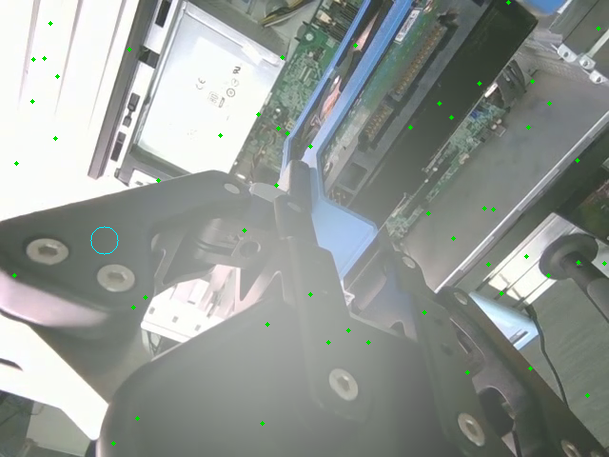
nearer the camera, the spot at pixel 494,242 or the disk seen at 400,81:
The disk seen at 400,81
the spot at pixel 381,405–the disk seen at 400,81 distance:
9.7 centimetres
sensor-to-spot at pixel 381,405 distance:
7.2 centimetres
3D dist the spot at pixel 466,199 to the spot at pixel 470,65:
34.2 centimetres
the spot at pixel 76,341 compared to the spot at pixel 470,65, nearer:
The spot at pixel 76,341
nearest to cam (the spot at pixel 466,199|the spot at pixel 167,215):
The spot at pixel 167,215
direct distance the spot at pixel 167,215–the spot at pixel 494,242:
32.8 centimetres
